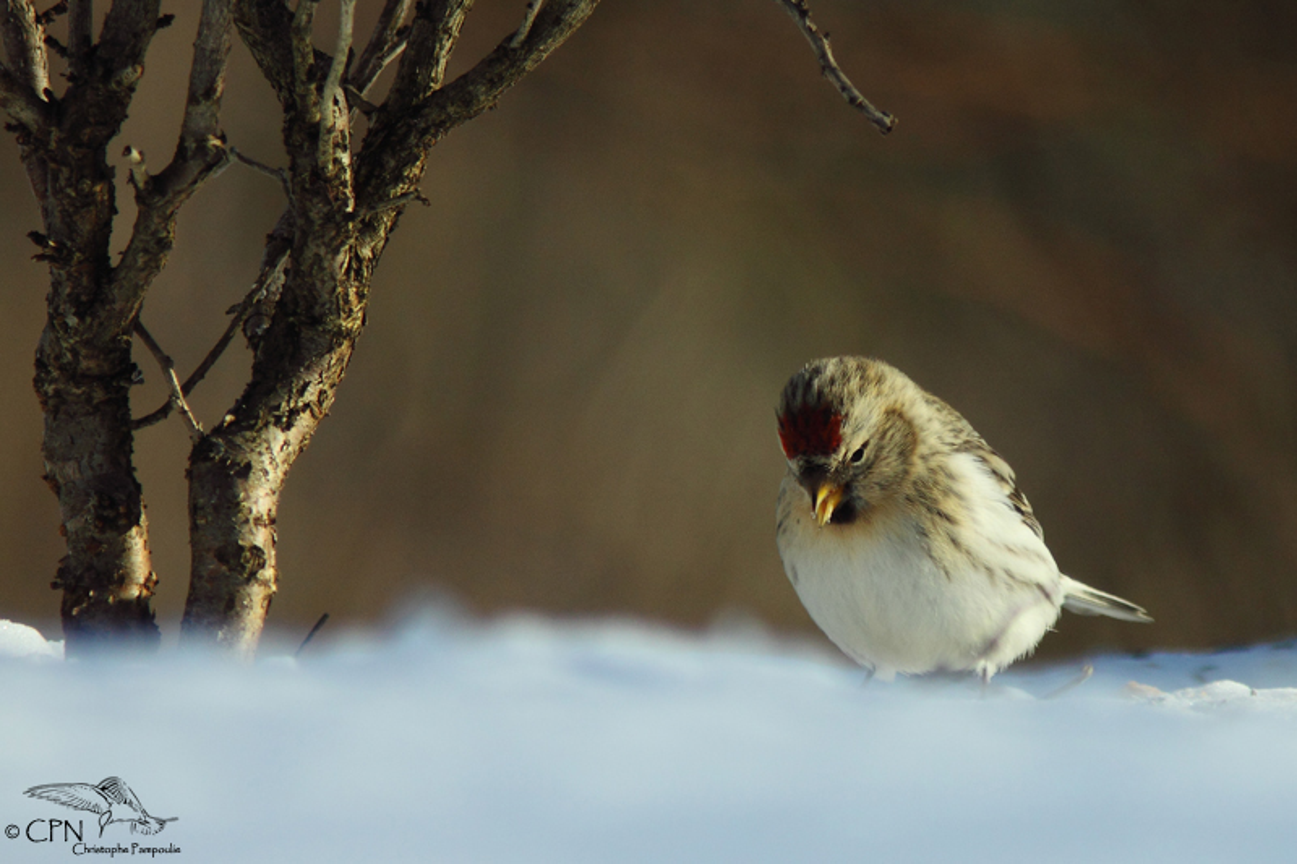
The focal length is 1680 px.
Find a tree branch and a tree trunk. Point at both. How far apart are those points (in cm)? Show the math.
Tree branch: at (240, 315), depth ≈ 34.3 cm
Tree trunk: at (266, 444), depth ≈ 33.5 cm
Difference in the image plane ≈ 2.7 cm
Depth difference = 34.3 - 33.5 = 0.8 cm
Distance = sqrt(difference in the image plane^2 + depth difference^2) = sqrt(2.7^2 + 0.8^2) = 2.8 cm
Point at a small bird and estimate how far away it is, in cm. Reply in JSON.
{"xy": [913, 529], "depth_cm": 39.7}
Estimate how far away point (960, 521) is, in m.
0.405
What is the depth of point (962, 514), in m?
0.407
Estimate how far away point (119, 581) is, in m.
0.339
